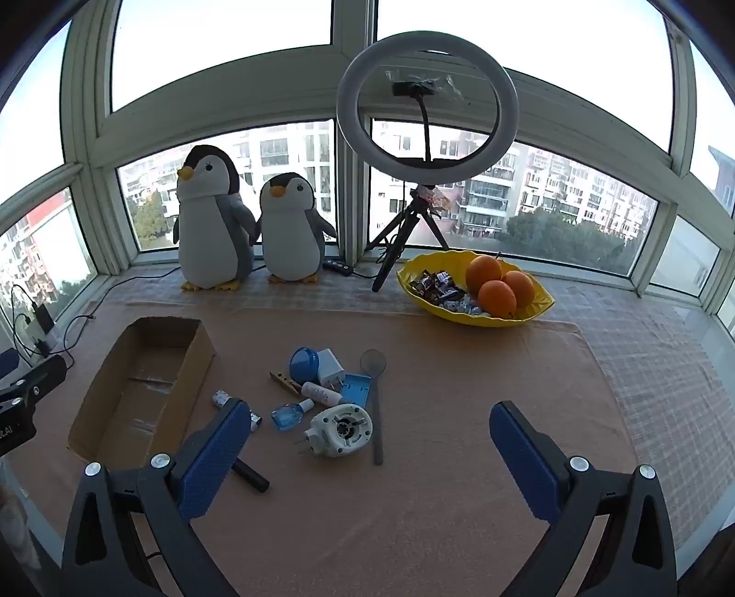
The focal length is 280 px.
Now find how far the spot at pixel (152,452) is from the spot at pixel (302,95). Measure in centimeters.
approx. 56.5 centimeters
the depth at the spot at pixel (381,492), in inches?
approx. 10.5 inches
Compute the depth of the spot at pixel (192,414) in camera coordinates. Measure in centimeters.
approx. 31.9 centimeters
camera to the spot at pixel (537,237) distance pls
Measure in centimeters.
approx. 59.4 centimeters
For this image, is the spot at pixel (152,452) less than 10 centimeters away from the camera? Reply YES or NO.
NO
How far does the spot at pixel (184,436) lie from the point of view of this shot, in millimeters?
approx. 292 millimeters
